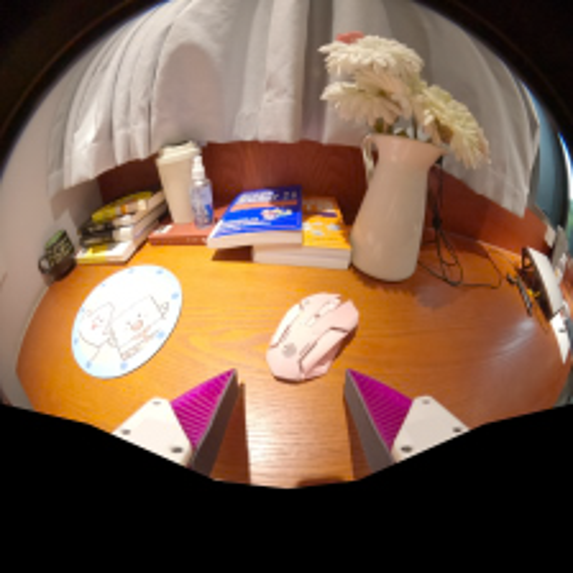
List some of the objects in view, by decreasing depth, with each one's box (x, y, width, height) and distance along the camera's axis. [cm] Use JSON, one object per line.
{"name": "red book", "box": [148, 207, 80, 39], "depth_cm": 38.2}
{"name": "blue book", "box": [207, 184, 95, 64], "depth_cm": 35.3}
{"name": "yellow book", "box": [92, 192, 72, 31], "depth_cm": 34.8}
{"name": "yellow book", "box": [253, 197, 97, 72], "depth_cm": 34.3}
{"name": "clear spray bottle", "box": [189, 156, 23, 72], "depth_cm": 34.2}
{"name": "white paper cup", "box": [156, 143, 44, 80], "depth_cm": 31.1}
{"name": "white pitcher vase", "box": [350, 133, 95, 148], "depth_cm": 28.2}
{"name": "round white mouse pad", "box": [72, 266, 110, 113], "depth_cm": 25.4}
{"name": "pink computer mouse", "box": [266, 294, 92, 87], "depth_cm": 20.7}

